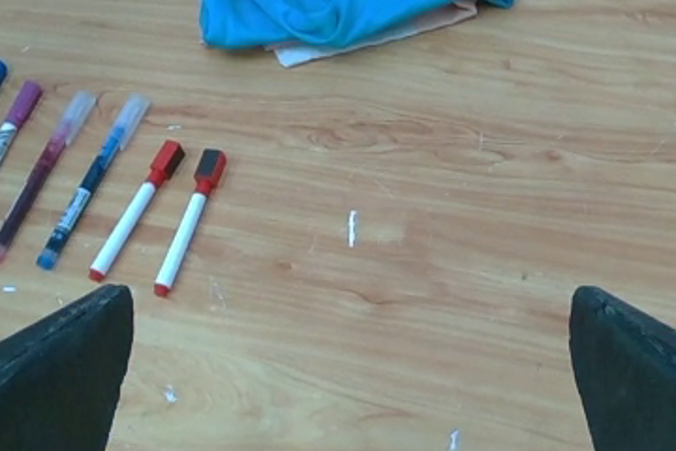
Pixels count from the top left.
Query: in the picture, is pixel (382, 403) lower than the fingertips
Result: Yes.
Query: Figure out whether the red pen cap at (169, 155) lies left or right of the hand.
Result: Left.
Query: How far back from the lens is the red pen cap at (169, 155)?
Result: Approx. 487 mm.
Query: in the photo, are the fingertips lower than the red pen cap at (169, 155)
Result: Yes.
